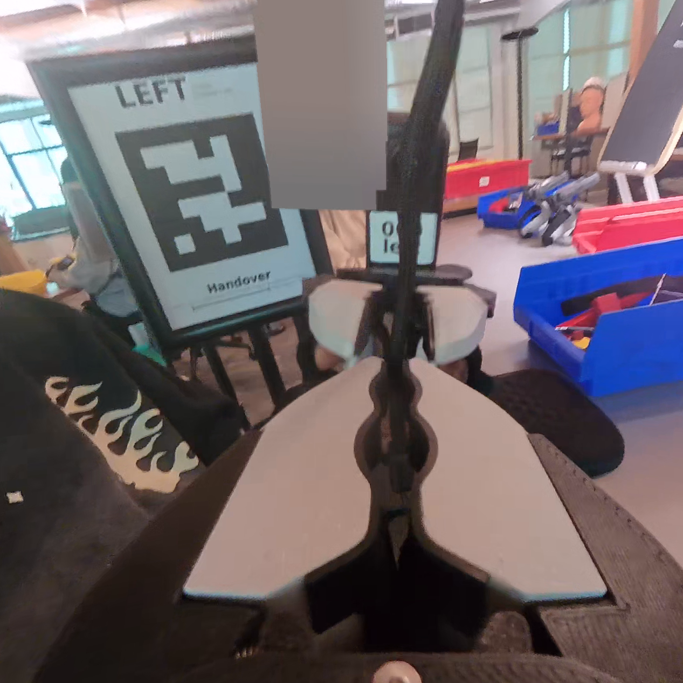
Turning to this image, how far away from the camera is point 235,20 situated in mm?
5442

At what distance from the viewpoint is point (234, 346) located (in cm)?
300.8

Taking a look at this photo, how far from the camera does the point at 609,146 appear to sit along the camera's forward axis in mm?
1243

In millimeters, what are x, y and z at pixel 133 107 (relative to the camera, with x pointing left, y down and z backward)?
(215, -243, -534)

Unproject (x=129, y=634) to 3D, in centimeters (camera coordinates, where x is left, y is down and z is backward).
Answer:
(2.8, 4.0, -5.8)

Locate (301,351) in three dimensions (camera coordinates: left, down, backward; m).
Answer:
(0.034, 0.014, -0.420)

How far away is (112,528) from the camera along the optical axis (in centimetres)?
27.9

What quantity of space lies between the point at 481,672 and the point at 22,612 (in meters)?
0.270

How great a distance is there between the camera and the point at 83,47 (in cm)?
553.2

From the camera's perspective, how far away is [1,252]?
501.4 centimetres

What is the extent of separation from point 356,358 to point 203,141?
1.638 ft

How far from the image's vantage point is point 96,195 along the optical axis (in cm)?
54.5

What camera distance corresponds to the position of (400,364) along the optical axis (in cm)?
12.9

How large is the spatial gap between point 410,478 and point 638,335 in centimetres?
39.5

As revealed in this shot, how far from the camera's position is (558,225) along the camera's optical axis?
1.119m
